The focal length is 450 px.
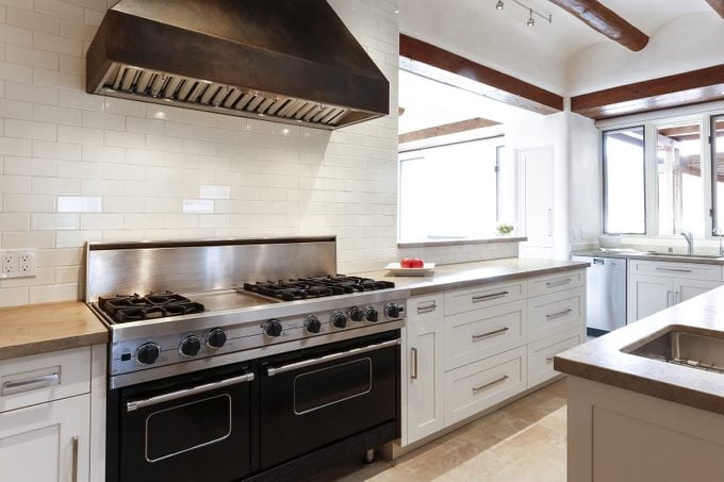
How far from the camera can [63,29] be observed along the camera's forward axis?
6.04ft

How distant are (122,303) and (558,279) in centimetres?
281

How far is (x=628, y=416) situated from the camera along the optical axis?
3.41 ft

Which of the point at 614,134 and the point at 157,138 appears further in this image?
the point at 614,134

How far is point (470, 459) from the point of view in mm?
2346

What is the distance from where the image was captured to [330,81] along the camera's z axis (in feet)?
6.69

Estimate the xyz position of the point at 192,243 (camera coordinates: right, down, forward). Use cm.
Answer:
(-81, 1, 213)

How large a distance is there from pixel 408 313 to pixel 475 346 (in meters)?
0.61

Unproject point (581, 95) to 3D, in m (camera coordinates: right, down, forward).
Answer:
(2.44, -1.62, 4.94)

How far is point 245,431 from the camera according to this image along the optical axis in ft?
5.65

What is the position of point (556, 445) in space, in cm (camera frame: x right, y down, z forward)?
(109, 114, 249)

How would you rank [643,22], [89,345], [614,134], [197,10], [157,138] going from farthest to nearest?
[614,134] > [643,22] > [157,138] > [197,10] > [89,345]

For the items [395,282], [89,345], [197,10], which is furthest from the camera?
[395,282]

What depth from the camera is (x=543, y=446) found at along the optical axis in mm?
2482

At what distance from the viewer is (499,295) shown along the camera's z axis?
9.09 feet

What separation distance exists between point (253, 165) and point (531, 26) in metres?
2.93

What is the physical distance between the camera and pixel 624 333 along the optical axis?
1.37 meters

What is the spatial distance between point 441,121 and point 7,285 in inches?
222

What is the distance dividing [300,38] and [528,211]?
13.4ft

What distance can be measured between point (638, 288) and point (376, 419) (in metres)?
3.59

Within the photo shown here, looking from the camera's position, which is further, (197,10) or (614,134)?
(614,134)

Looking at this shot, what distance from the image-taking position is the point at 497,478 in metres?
2.18

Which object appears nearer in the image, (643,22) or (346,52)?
(346,52)
